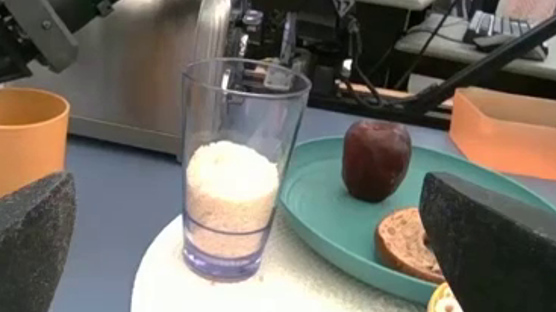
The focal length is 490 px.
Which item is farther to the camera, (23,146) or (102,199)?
(102,199)

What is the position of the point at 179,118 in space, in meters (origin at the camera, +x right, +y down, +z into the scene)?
(-0.105, -0.039, 0.511)

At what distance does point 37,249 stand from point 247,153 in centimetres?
24.4

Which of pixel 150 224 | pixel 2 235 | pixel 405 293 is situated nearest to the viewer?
pixel 2 235

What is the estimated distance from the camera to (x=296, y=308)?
0.365m

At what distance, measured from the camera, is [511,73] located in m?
0.984

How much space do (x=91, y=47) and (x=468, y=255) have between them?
1.526 feet

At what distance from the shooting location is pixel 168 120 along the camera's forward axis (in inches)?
20.17

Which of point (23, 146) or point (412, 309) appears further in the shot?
point (412, 309)

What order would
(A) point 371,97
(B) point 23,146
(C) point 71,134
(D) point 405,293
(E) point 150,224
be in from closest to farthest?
(B) point 23,146
(D) point 405,293
(E) point 150,224
(C) point 71,134
(A) point 371,97

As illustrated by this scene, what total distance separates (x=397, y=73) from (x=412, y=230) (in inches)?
27.07

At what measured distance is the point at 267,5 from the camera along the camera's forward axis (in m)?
1.087

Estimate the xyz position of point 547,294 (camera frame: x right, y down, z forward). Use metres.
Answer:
(0.040, 0.021, 0.082)

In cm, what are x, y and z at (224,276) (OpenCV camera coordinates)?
(-4.1, 8.9, 36.9)

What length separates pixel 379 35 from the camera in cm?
104.8

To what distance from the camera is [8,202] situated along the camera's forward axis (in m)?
0.082

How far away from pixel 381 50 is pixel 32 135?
0.858 m

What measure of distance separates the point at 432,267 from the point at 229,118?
19.4 centimetres

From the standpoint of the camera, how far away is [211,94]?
0.306 metres

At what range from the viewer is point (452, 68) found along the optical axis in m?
1.031

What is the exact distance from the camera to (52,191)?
0.089 meters

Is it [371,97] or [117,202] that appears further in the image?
[371,97]

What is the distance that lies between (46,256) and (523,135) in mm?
644
